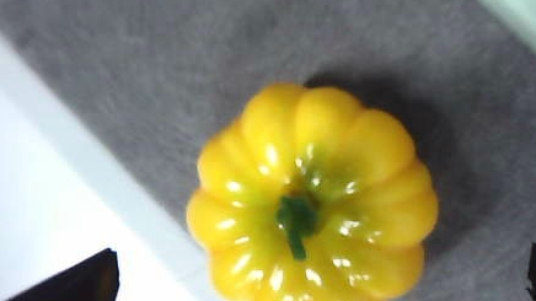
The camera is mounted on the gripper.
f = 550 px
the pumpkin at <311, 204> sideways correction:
0.4 centimetres to the left
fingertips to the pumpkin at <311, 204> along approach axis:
4.5 centimetres
